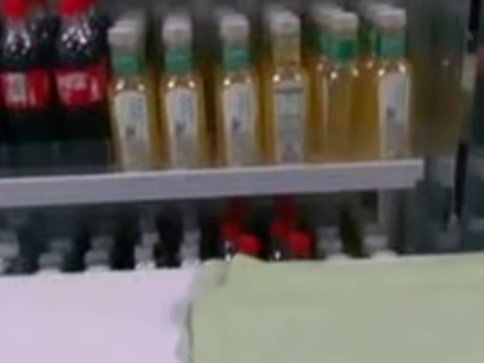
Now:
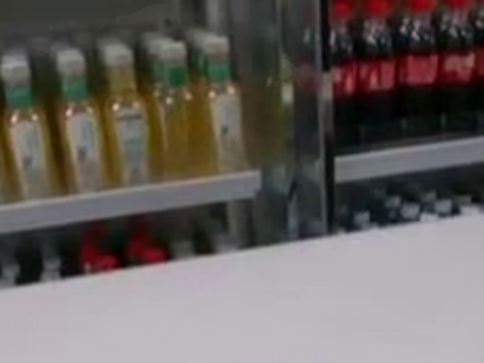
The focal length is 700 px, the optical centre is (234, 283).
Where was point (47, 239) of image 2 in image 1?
[189, 210]
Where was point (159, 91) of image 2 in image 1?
[324, 65]
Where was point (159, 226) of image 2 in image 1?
[305, 208]
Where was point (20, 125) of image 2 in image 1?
[176, 91]
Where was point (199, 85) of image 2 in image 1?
[368, 61]
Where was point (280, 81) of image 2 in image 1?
[460, 62]
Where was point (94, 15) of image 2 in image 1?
out of view
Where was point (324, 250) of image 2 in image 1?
out of view
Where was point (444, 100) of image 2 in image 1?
out of view
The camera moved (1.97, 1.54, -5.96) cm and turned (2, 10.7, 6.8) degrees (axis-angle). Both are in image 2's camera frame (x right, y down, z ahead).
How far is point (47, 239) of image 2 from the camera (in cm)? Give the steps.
Match in image 1: (189, 210)
Lens distortion: small
Without the rotation = (189, 210) rotated by (-2, -10.7, -6.8) degrees = (48, 247)
Shift in y = 247 - 239 = 8 px, too small to triangulate
Estimated depth: about 124.2 cm
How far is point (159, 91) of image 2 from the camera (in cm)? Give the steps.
Match in image 1: (324, 65)
Lens distortion: small
Without the rotation = (324, 65) rotated by (-2, -10.7, -6.8) degrees = (168, 91)
Shift in x = 168 - 159 = 9 px, too small to triangulate
Estimated depth: about 103.6 cm
